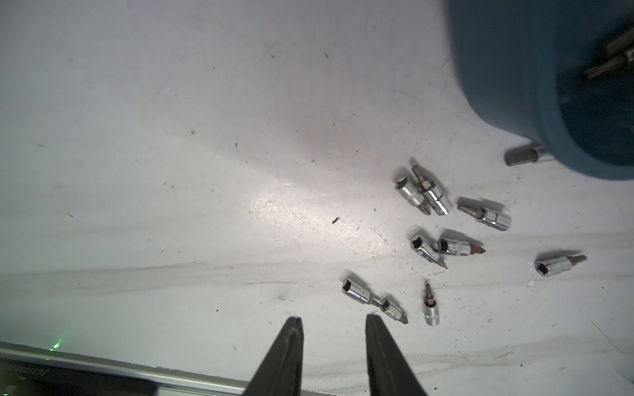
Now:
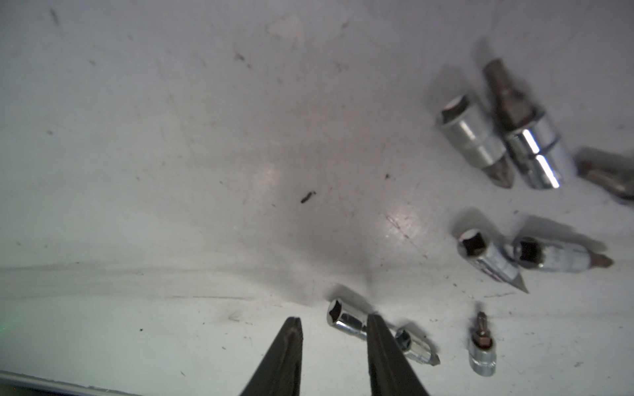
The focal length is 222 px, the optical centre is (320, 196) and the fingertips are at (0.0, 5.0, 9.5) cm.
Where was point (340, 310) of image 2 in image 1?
[350, 286]
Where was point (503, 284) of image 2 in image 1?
[435, 265]
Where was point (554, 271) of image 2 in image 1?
[455, 254]
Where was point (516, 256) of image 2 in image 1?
[439, 249]
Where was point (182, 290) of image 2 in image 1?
[254, 278]
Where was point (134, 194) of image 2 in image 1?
[244, 220]
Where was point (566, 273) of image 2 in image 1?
[461, 256]
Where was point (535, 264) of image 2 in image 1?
[445, 251]
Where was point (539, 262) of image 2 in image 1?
[446, 250]
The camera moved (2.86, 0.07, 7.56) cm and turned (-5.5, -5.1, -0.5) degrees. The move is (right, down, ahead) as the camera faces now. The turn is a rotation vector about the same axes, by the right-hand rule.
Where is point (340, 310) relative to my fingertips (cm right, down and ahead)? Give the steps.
Same point in image 1: (350, 286)
Lens distortion: small, but non-square pixels can throw off triangulation
Depth by eye ≈ 9.9 cm
Right of the camera ≈ 0.9 cm
Down from the camera ≈ 4.8 cm
From the fingertips = (right, down, depth) - fingertips = (0.9, 4.8, 9.9) - (0.0, 5.0, 9.5) = (0.9, -0.2, 0.4) cm
Would closing now pinch that exact spot? yes
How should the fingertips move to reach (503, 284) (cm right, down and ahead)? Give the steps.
Same point in image 1: (435, 265)
Lens distortion: small
Without the rotation = (435, 265) rotated by (5.5, 5.1, 0.5) degrees = (457, 246)
Parallax in x = 457 - 503 = -46 px
Pixels from centre = 457 - 320 = 137 px
Depth = (focal length * move right - pixels from centre * move ahead) / parallax = (222 * 2.86 - 137 * 7.56) / (-46) = (634.92 - 1035.72) / (-46) = -400.8 / (-46) = 8.7 cm
Right of the camera ≈ 7.1 cm
Down from the camera ≈ 3.3 cm
From the fingertips = (right, down, depth) - fingertips = (7.1, 3.3, 8.7) - (0.0, 5.0, 9.5) = (7.1, -1.7, -0.8) cm
Would closing now pinch that exact spot? no
